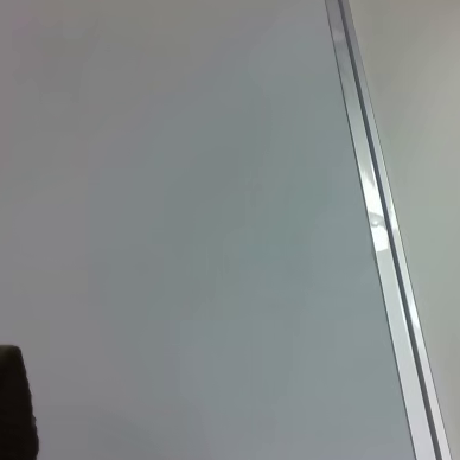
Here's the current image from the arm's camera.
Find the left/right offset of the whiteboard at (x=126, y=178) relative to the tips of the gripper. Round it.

Left 11 cm

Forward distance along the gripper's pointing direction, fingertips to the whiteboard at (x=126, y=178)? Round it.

Approximately 34 cm

